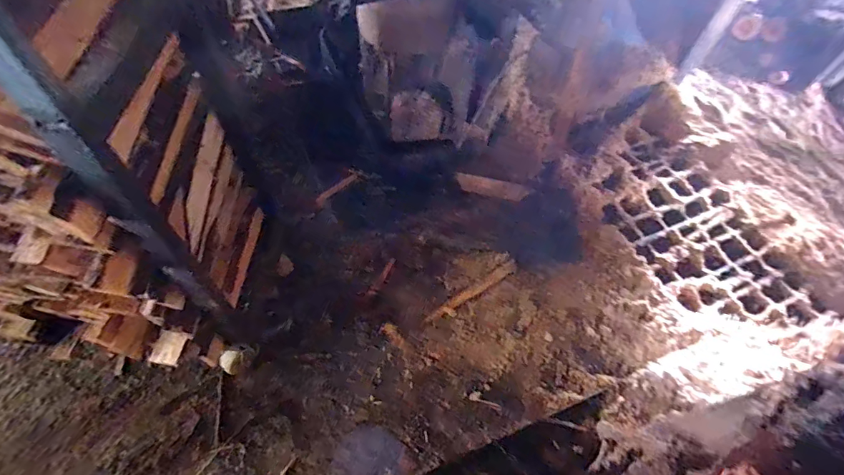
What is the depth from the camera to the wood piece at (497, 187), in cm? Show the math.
Edge pixels: (454, 179), (529, 193)
Real size parallel to the image plane ≈ 27.8 cm
Size in pixels = √((529 − 454)² + (193 − 179)²) = 76 px
Focal length ≈ 420 px
Depth = focal length × real size ÷ size in pixels = 420 × 27.8 ÷ 76 = 153.6 cm
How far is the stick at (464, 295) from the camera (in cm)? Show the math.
Edge pixels: (426, 322), (514, 263)
Real size parallel to the image plane ≈ 35.9 cm
Size in pixels = √((514 − 426)² + (322 − 263)²) = 106 px
Depth = focal length × real size ÷ size in pixels = 420 × 35.9 ÷ 106 = 142.2 cm
